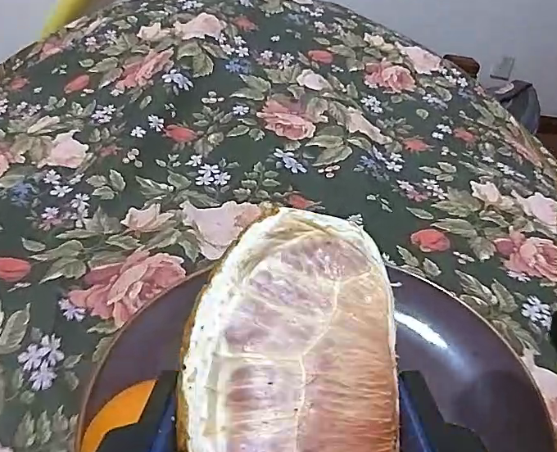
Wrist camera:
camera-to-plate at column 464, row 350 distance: 220 mm
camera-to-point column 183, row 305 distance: 217 mm
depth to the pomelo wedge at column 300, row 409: 98 mm
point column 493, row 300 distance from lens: 262 mm
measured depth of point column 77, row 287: 246 mm
